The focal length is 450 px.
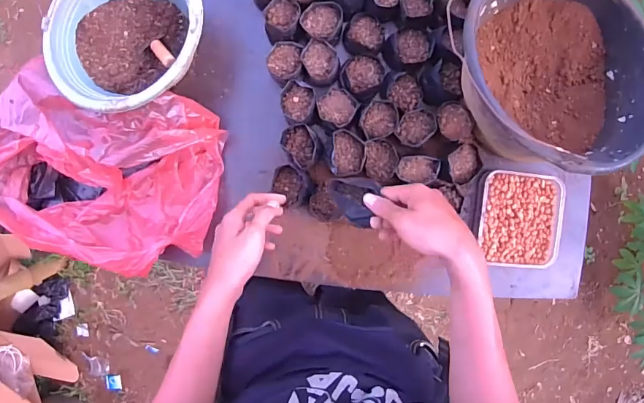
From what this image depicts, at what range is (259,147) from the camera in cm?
75.1

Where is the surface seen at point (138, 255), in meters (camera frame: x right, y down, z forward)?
(-0.263, 0.083, 0.610)

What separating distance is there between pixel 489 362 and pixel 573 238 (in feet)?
1.441

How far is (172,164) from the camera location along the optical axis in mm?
697

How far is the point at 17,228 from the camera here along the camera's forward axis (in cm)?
61.3

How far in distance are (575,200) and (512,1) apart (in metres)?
0.374

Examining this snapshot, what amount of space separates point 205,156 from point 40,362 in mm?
1223

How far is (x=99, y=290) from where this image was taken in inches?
57.63

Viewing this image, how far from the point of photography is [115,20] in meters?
0.643

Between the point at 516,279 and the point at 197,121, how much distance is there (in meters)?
0.587

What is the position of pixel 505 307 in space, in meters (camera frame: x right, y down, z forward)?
(0.662, 0.393, 1.493)

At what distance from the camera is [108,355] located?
4.822 feet

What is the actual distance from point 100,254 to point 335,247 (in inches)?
14.39

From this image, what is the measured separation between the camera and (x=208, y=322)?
0.451 m

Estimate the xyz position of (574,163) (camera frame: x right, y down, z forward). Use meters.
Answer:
(0.312, -0.037, 0.490)

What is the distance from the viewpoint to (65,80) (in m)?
0.568

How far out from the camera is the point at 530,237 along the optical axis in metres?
0.696

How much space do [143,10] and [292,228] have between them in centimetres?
44.4
